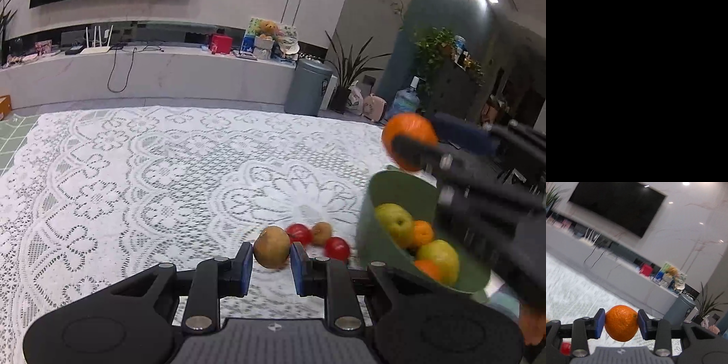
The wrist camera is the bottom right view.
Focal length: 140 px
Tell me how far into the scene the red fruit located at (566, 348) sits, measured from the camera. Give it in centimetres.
20 cm

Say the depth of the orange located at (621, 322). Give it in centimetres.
14 cm

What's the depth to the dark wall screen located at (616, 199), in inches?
67 in

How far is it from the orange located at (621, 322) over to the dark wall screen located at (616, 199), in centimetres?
190 cm

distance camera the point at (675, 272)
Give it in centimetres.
194 cm

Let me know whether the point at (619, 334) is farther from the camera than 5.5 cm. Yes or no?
yes

